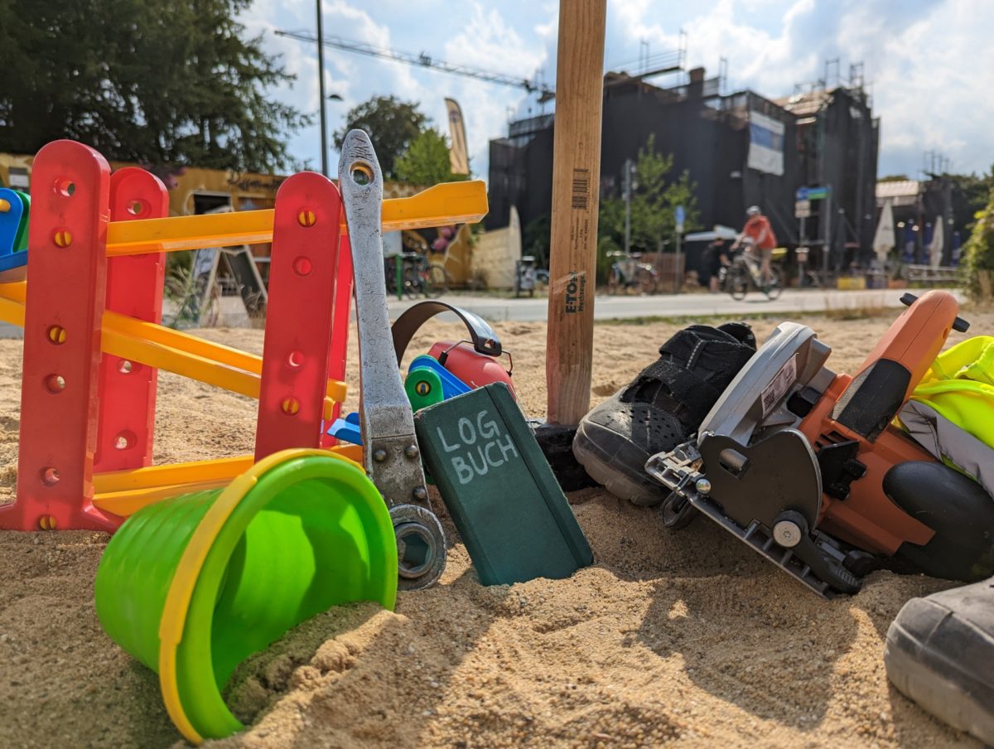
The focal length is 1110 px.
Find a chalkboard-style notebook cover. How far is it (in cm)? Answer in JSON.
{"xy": [500, 489], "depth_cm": 83.5}
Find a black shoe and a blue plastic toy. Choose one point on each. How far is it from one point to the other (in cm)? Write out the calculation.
Black shoe: pixel (660, 408), depth ≈ 95.7 cm
Blue plastic toy: pixel (443, 374), depth ≈ 98.0 cm
Offset across the image ≈ 19.0 cm
Depth offset = 98.0 - 95.7 = 2.3 cm
Distance = √(offset across the image² + depth offset²) = √(19.0² + 2.3²) = 19.1 cm
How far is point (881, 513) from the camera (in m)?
0.810
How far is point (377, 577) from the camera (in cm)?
70.9
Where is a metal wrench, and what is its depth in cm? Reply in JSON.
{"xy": [386, 377], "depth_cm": 78.3}
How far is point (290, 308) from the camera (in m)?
0.820
